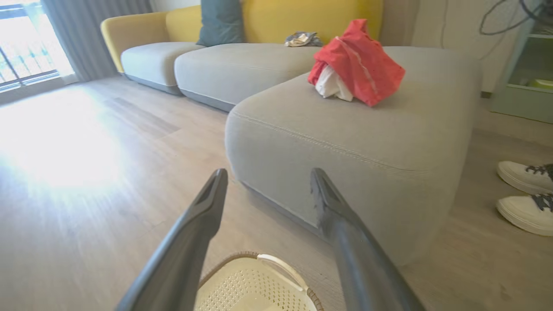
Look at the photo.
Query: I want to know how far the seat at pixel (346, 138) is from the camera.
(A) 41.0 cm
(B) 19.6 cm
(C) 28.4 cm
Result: (A) 41.0 cm
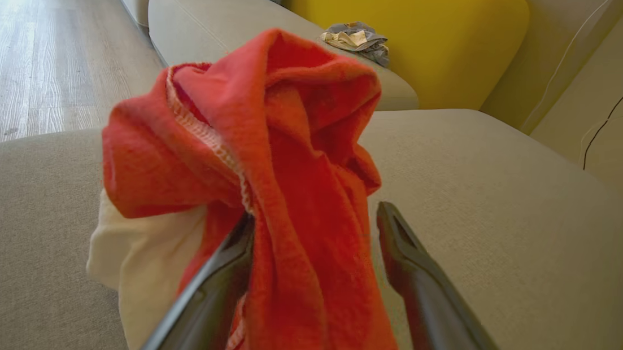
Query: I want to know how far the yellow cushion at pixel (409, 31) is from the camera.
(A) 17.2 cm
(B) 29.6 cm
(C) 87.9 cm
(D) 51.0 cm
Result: (C) 87.9 cm
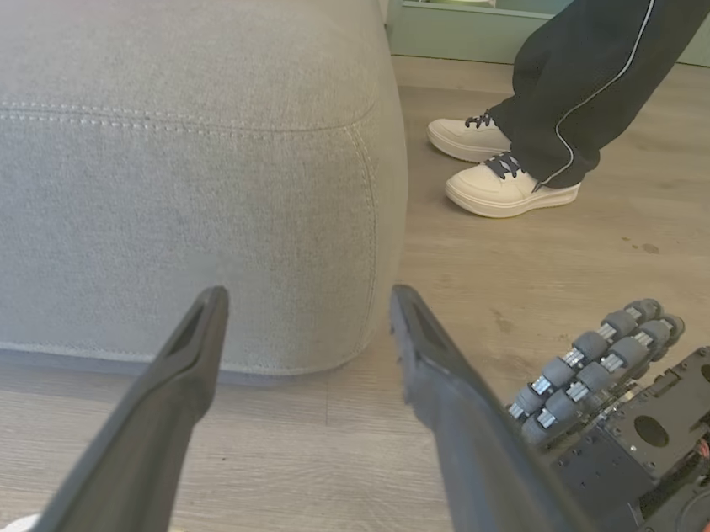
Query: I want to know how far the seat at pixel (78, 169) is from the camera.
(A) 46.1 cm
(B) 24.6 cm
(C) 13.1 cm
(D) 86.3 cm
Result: (B) 24.6 cm
